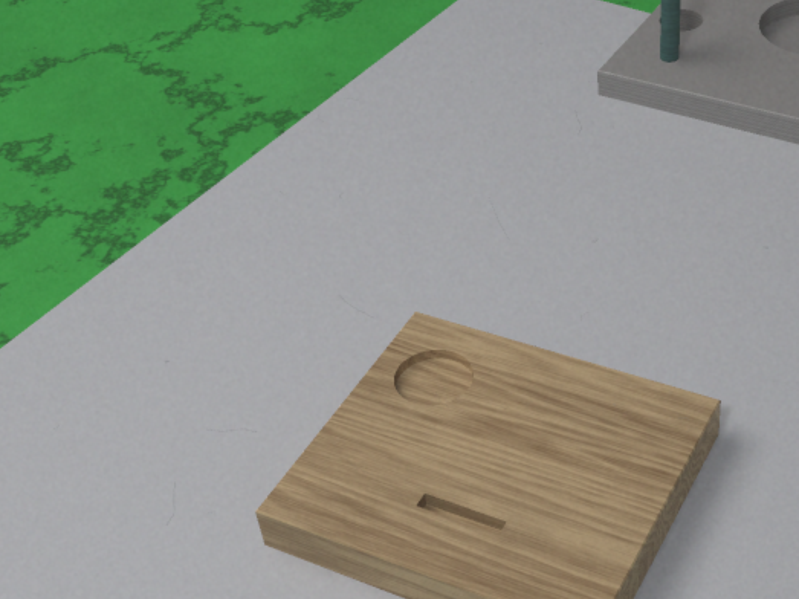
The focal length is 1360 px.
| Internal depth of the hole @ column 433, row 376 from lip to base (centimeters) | 0.4 |
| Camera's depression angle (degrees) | 40 |
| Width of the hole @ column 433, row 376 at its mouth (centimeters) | 2.7 |
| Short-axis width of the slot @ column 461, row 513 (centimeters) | 0.6 |
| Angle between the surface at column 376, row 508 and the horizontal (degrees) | 0 |
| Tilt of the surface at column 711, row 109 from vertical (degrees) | 0 |
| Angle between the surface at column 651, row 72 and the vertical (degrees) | 90 |
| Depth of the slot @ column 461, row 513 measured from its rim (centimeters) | 0.5 |
